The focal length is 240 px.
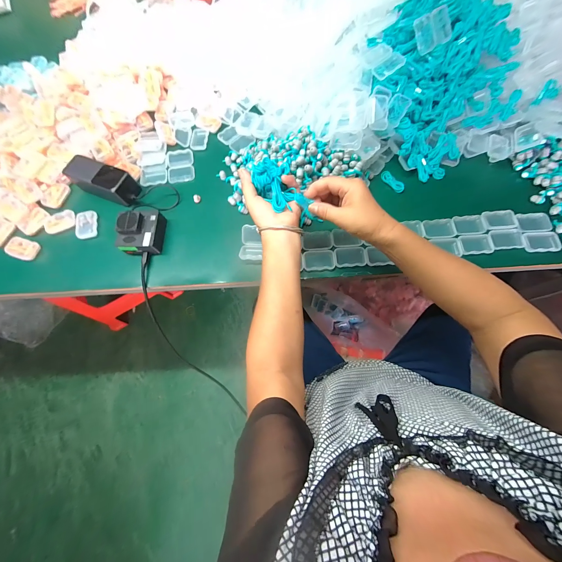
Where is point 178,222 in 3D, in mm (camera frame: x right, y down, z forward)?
(-204, -117, 482)

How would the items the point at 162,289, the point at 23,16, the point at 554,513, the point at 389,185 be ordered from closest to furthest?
the point at 554,513
the point at 162,289
the point at 389,185
the point at 23,16

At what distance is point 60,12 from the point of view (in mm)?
712

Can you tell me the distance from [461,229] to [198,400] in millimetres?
1103

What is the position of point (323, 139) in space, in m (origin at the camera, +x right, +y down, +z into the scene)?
(0.079, -0.262, 0.448)

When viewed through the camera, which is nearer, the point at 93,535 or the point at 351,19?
the point at 351,19

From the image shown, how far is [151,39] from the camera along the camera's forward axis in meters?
0.584

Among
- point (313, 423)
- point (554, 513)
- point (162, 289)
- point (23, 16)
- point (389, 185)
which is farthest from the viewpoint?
point (23, 16)

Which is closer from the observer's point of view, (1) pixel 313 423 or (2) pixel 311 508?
(2) pixel 311 508

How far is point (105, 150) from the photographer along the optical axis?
0.509 metres

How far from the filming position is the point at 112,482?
971mm

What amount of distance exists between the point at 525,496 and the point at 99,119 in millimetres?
834

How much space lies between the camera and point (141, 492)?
0.954 m

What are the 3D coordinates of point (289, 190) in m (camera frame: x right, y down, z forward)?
(0.013, -0.135, 0.360)

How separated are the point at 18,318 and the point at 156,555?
113.4 cm

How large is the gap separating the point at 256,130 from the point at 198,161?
14.3 cm

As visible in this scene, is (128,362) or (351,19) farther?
(128,362)

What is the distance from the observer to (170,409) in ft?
3.449

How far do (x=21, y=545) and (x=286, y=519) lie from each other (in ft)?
5.133

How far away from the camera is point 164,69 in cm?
57.9

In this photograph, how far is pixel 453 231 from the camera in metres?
0.443

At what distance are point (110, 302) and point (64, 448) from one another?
676 millimetres

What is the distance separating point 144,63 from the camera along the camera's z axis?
0.570 m
